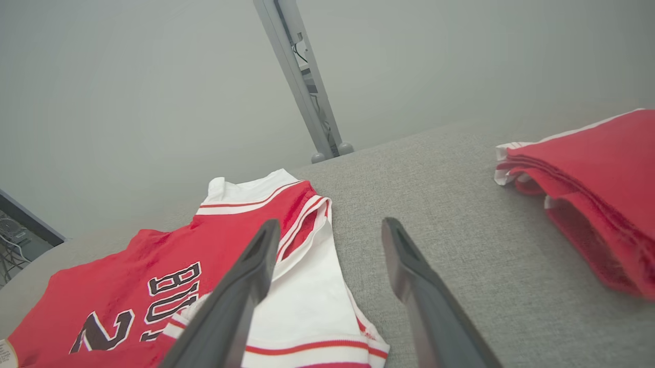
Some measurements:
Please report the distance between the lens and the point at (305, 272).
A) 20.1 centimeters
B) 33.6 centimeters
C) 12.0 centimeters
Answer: A
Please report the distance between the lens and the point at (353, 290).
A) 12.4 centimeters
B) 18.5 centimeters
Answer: B
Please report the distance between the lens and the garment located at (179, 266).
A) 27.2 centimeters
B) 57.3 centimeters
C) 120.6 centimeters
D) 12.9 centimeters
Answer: A
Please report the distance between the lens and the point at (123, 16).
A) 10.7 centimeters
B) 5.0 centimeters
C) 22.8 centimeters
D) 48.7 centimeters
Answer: D
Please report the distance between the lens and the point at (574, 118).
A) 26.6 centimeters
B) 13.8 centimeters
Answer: A
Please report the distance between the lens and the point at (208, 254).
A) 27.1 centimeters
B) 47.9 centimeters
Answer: A
